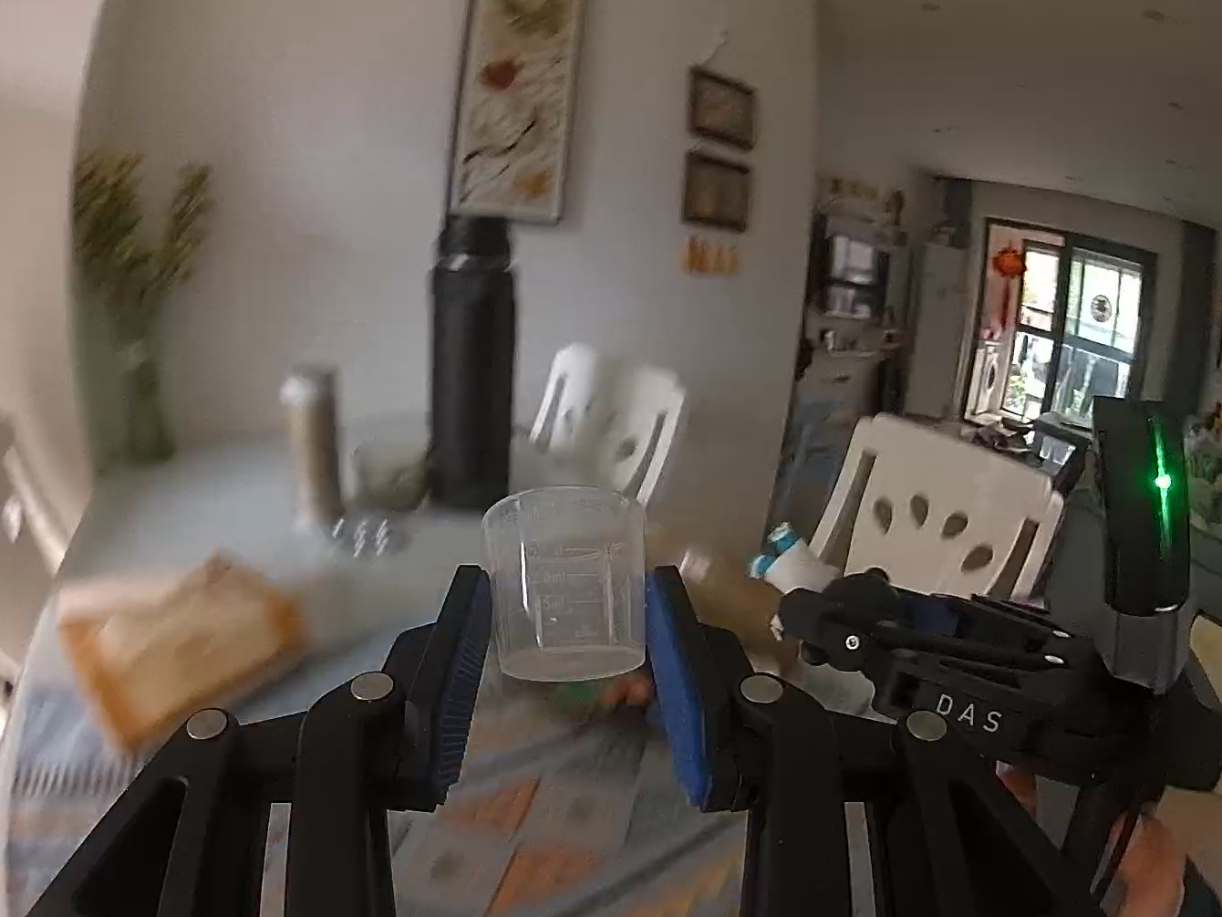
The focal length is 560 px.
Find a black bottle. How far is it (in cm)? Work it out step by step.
Location: (475, 315)
Opposite edges: (469, 509), (475, 216)
Span in the image = √((475 − 469)² + (509 − 216)²) = 293 px
Physical span ≈ 37.3 cm
Distance = focal length × physical span ÷ span in the image = 560 × 37.3 ÷ 293 = 71.3 cm
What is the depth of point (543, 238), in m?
1.168
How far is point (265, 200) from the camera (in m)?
0.829
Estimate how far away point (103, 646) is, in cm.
28.3
